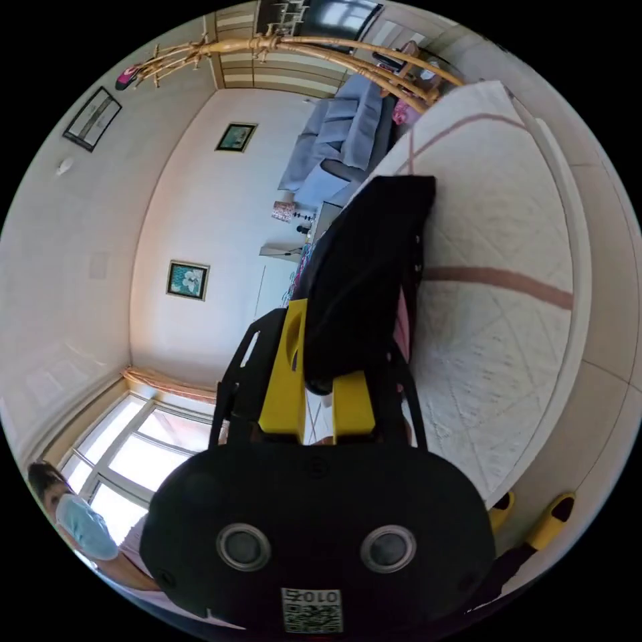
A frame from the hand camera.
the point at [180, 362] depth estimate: 2.22 metres.
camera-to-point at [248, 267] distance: 2.10 metres.
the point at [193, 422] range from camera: 2.03 metres.
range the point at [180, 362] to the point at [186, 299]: 0.93 metres.
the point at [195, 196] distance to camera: 1.71 metres.
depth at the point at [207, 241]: 1.92 metres.
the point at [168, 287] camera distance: 1.95 metres.
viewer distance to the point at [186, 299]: 2.04 metres.
